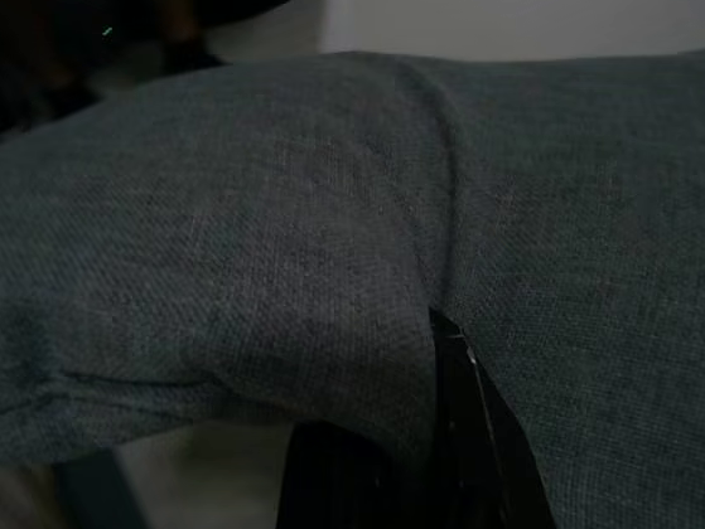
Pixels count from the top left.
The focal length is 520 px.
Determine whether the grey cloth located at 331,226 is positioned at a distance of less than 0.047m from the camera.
Nope
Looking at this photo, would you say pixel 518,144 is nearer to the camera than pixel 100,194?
Nope
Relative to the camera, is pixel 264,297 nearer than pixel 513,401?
Yep
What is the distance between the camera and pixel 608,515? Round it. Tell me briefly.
0.08m, roughly.
